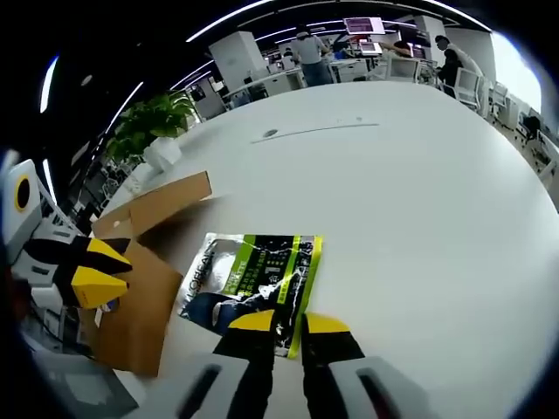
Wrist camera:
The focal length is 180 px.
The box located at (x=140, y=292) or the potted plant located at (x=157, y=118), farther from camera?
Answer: potted plant
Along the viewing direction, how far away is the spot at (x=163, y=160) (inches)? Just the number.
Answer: 21.5
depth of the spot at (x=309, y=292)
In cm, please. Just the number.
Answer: 15.3
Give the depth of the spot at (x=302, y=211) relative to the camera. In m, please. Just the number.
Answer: 0.215
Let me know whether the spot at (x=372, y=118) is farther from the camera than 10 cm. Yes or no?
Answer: Yes.
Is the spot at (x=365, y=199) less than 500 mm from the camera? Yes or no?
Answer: Yes.
